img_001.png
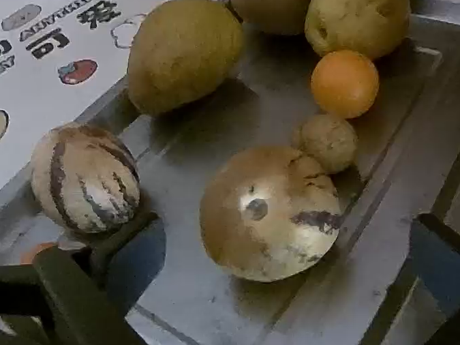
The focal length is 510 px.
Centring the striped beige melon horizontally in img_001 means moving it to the right.
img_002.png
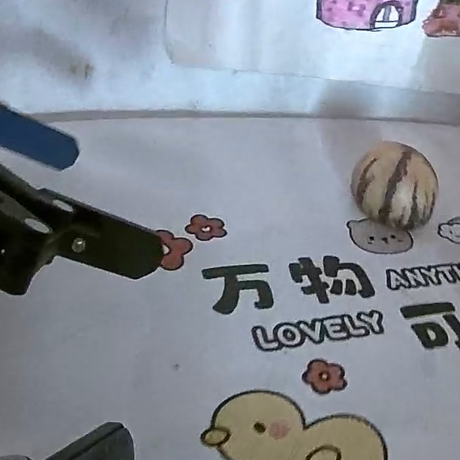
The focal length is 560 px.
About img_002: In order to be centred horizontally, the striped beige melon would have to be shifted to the left.
